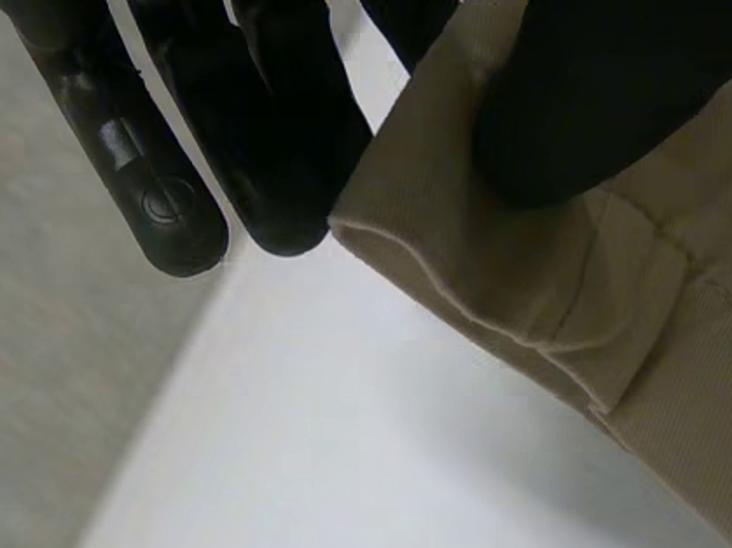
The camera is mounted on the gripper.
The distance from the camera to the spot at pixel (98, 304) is 63.5 centimetres.
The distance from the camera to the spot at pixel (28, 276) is 60.4 centimetres.
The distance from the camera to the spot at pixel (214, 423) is 49.0 centimetres.
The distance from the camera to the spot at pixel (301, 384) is 42.1 centimetres.
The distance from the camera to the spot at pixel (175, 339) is 64.0 centimetres.
